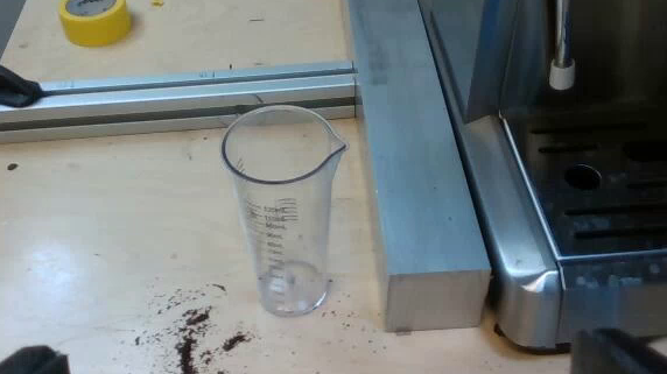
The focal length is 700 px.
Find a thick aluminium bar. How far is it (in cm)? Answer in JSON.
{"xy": [416, 169], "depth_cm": 39.5}
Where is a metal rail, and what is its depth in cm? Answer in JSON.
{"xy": [153, 93], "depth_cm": 48.5}
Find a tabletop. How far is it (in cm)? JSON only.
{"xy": [62, 252], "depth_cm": 43.5}
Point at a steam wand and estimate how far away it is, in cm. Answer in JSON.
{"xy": [561, 18], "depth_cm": 37.0}
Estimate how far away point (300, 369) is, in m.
0.372
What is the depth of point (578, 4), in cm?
37.1
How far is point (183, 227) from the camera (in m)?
0.443
